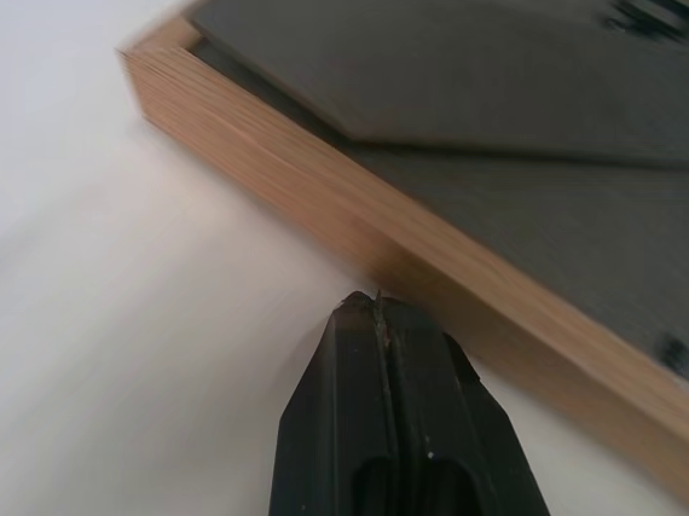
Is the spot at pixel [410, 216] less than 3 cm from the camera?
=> no
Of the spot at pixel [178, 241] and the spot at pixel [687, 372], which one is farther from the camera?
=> the spot at pixel [178, 241]
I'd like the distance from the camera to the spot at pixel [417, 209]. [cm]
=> 8.7 cm
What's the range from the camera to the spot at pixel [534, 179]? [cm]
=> 9.6 cm
